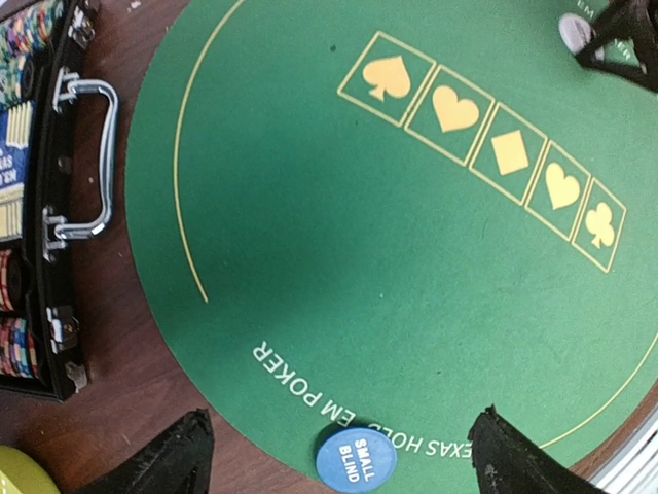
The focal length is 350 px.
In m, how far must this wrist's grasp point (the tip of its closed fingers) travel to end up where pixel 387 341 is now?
0.100

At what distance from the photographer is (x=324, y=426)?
0.615 feet

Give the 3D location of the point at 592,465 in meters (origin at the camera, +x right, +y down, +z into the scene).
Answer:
(0.214, 0.175, 0.200)

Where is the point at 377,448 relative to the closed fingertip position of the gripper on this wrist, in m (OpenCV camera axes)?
(0.022, 0.061, 0.091)

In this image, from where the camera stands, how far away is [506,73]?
0.196 meters

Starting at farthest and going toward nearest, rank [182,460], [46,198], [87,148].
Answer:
[87,148], [46,198], [182,460]

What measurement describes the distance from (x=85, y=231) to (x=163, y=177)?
58mm

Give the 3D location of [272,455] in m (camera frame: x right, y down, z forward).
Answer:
(-0.040, 0.121, 0.185)

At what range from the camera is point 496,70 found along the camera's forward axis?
0.195m

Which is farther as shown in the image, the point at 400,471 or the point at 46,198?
the point at 400,471

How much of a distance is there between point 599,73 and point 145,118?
0.343 meters

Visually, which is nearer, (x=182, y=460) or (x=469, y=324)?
(x=182, y=460)

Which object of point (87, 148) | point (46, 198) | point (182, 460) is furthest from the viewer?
point (87, 148)

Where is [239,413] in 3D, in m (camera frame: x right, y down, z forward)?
(-0.059, 0.092, 0.185)

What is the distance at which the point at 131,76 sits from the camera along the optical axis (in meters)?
0.183

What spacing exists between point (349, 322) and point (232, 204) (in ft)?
0.302

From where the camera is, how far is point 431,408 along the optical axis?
7.52 inches

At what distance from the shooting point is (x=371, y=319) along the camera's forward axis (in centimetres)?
18.9

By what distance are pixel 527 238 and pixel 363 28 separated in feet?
0.558

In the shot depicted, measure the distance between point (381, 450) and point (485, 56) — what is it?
0.263 meters

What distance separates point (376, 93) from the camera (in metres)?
0.190

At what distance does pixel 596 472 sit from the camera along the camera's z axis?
200 millimetres

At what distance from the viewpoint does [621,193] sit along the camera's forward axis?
20.1 centimetres

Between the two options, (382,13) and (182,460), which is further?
(382,13)

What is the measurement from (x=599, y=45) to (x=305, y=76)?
21.8 cm

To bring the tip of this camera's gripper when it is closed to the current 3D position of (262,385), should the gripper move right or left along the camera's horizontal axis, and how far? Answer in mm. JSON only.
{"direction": "left", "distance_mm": 44}

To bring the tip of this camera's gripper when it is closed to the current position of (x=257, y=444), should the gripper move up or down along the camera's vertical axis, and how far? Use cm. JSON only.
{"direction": "down", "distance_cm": 6.1}
